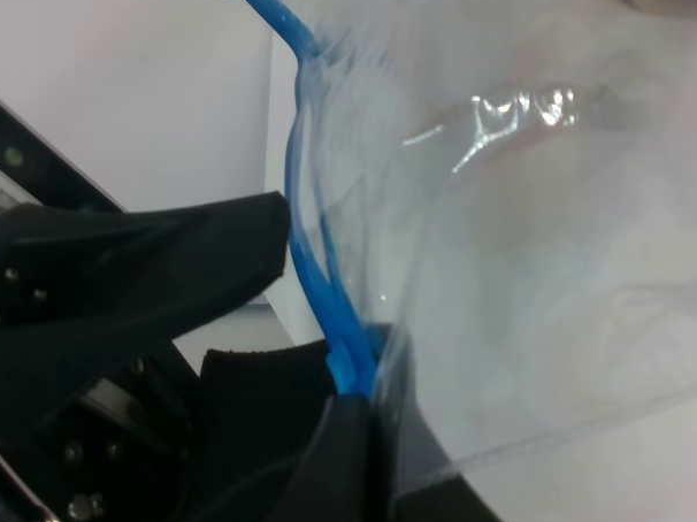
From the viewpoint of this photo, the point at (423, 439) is 10cm away.
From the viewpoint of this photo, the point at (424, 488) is 9cm away.
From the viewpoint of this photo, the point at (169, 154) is 80cm away.
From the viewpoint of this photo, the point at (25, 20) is 71cm away.
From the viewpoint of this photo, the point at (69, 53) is 73cm away.
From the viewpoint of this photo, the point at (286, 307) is 72cm away.
